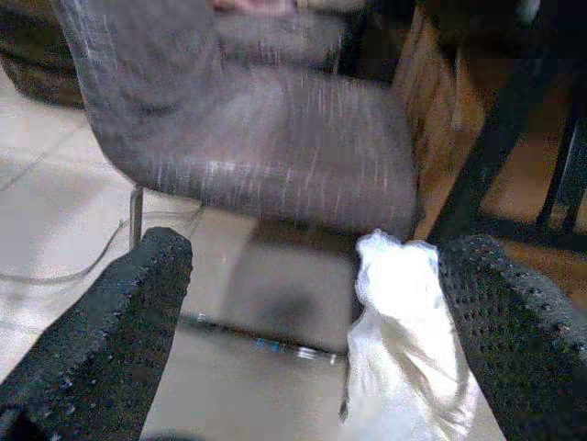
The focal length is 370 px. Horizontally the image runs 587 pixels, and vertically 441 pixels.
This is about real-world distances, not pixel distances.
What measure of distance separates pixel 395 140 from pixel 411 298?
565 mm

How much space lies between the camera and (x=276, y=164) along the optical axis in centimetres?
54.3

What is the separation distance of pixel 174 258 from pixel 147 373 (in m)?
0.025

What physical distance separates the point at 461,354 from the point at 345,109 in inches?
25.50

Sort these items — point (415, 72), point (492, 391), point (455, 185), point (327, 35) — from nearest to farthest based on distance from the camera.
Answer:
1. point (492, 391)
2. point (455, 185)
3. point (415, 72)
4. point (327, 35)

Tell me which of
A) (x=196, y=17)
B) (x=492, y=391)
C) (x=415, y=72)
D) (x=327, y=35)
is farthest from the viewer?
(x=327, y=35)

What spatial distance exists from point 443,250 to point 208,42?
76.4cm

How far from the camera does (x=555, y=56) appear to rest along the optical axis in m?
0.287

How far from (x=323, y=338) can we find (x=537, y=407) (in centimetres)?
80.8

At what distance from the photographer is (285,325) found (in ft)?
2.790

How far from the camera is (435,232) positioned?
0.423 m

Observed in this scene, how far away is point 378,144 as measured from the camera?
2.010 feet

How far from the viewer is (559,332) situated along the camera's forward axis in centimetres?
6.1

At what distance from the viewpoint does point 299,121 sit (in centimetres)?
64.5

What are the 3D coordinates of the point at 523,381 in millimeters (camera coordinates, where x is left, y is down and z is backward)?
(-44, 31, -70)

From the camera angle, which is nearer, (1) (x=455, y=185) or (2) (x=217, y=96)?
(1) (x=455, y=185)

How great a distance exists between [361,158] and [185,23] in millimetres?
396

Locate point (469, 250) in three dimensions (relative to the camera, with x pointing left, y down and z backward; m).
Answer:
(-0.043, 0.008, -0.090)

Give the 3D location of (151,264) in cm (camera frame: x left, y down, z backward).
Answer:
(2.9, 1.0, -7.6)

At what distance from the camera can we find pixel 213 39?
75.8 cm

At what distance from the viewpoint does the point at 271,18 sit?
1015 millimetres

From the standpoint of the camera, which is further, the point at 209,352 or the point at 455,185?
the point at 209,352

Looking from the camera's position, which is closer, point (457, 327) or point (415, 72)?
point (457, 327)
